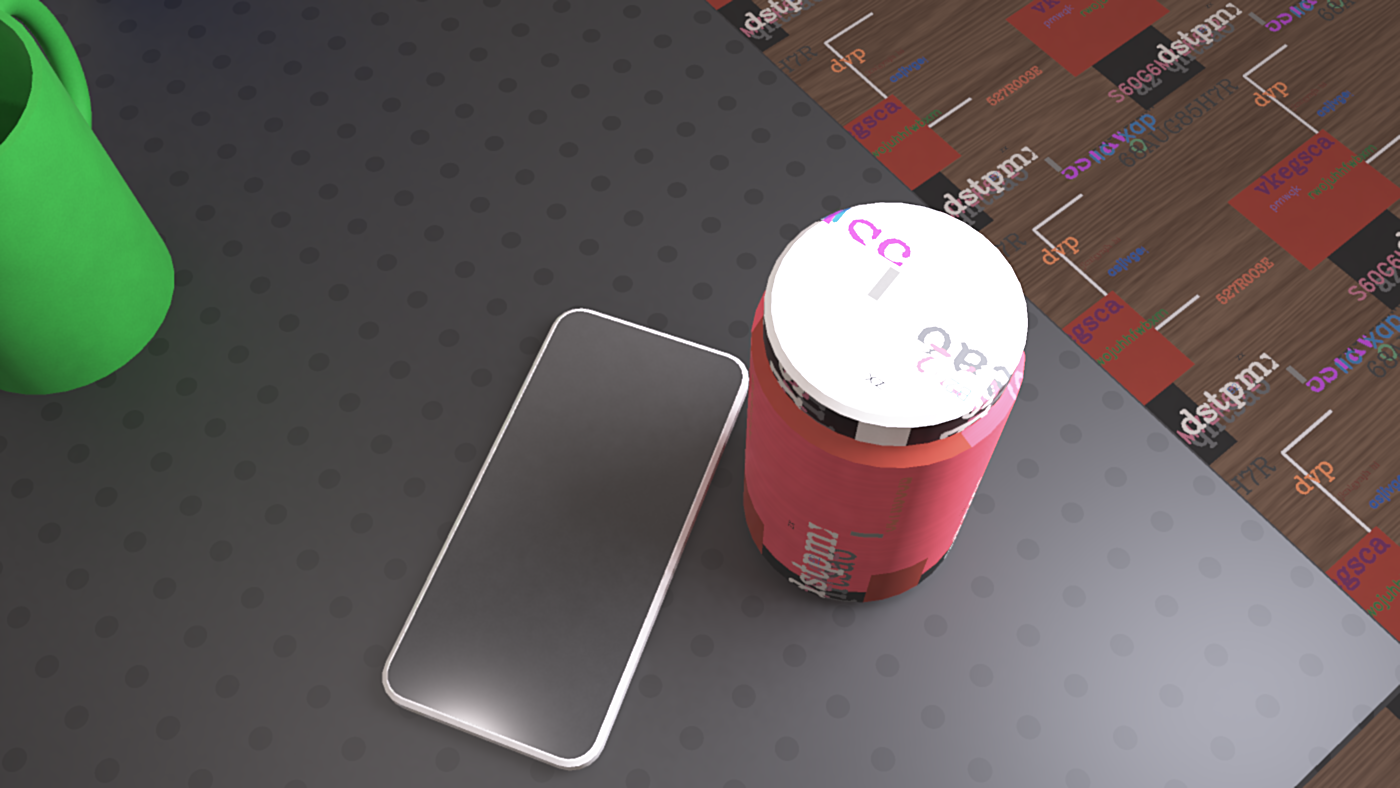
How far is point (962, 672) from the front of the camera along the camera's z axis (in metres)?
0.439

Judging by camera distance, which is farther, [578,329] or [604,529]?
[578,329]

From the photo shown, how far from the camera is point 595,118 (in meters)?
0.549

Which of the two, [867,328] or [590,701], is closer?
[867,328]

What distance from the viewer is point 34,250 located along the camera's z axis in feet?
1.411

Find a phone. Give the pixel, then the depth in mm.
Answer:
(569, 540), 453 mm

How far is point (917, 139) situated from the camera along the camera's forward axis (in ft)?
4.506

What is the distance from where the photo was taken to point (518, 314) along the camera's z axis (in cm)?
50.5

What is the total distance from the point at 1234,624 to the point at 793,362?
205 millimetres

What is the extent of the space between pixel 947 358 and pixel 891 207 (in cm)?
4.9

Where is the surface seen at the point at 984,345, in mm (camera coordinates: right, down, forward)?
(73, -13, 343)

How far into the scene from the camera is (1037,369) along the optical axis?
49.2 centimetres

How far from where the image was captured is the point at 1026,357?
49.4cm

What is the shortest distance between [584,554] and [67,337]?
19.8 cm

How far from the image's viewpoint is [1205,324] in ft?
4.155

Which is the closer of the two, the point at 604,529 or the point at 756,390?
the point at 756,390

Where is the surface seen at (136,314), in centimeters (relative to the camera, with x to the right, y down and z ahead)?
(-20.7, -2.9, 48.8)

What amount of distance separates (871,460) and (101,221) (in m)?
0.280
